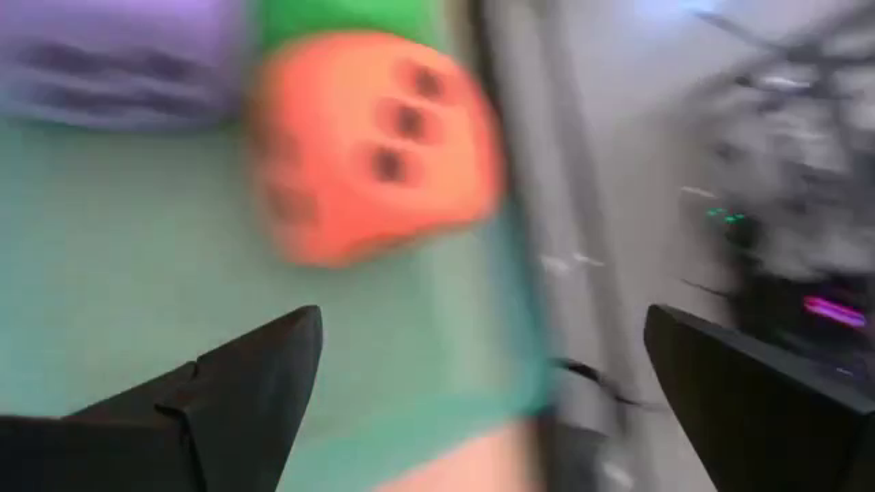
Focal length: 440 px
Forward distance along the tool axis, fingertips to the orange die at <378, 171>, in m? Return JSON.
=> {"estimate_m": 0.06}
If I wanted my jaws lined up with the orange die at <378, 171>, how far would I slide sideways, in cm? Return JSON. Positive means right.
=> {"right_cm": -3}
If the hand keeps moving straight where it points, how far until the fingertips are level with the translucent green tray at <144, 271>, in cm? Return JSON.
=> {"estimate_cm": 7}
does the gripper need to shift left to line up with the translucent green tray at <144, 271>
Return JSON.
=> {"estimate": true}
